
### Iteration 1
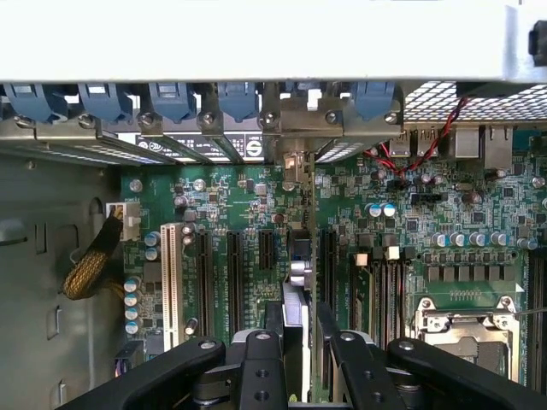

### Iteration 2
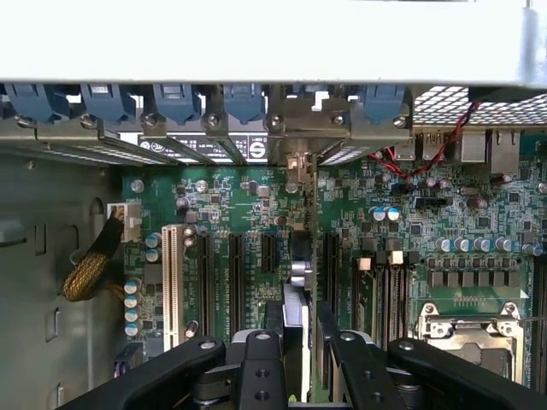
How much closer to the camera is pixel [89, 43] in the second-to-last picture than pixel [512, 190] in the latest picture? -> 151 mm.
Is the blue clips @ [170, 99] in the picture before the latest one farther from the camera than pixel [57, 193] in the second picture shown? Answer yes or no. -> No.
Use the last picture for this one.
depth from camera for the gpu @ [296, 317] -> Approximately 148 mm.
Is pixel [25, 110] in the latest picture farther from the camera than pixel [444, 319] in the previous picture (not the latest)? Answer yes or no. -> No.
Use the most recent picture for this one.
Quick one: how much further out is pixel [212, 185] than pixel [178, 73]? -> Approximately 147 mm.
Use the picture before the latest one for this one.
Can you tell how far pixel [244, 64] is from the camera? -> Approximately 71 mm.
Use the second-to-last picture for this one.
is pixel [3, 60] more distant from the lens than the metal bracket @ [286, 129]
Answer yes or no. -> No.
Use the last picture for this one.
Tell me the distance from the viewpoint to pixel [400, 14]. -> Approximately 68 mm.
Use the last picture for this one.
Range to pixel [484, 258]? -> Approximately 223 mm.
